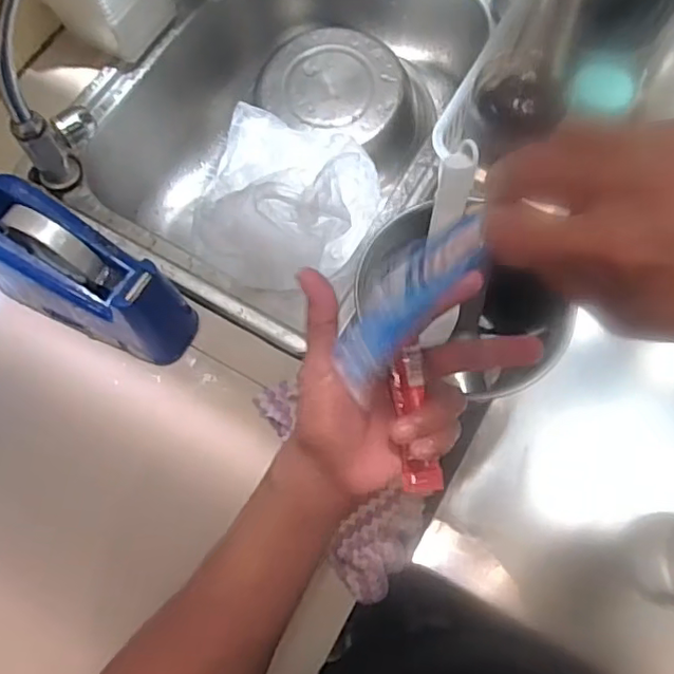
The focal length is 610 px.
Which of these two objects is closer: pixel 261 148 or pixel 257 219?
pixel 257 219

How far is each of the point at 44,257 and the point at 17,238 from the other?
0.029 meters

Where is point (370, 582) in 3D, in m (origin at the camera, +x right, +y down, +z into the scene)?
(0.027, 0.199, 0.500)

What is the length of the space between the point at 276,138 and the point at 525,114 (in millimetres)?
274

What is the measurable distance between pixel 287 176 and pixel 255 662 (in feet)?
1.345

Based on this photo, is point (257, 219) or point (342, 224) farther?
point (342, 224)

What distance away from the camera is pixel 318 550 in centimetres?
36.2

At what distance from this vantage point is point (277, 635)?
0.364m

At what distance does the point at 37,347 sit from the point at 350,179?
339 millimetres

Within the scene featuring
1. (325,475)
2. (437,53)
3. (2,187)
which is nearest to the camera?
(325,475)

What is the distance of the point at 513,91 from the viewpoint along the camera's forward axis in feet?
1.530

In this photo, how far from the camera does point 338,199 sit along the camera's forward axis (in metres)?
0.573

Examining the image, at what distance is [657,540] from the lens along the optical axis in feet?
1.273

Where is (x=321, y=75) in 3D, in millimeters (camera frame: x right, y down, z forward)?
(-19, -326, 762)

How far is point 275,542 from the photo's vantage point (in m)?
0.354

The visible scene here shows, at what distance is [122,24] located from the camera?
2.073 ft

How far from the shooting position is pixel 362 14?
82.4cm

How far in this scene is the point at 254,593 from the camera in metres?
0.350

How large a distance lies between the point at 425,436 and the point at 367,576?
0.668 feet

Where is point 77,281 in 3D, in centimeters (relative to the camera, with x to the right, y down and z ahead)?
(-22.3, -4.8, 52.9)

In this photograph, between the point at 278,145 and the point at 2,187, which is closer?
the point at 2,187

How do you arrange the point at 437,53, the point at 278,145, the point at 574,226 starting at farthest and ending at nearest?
the point at 437,53
the point at 278,145
the point at 574,226

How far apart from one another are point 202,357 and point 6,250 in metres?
0.189
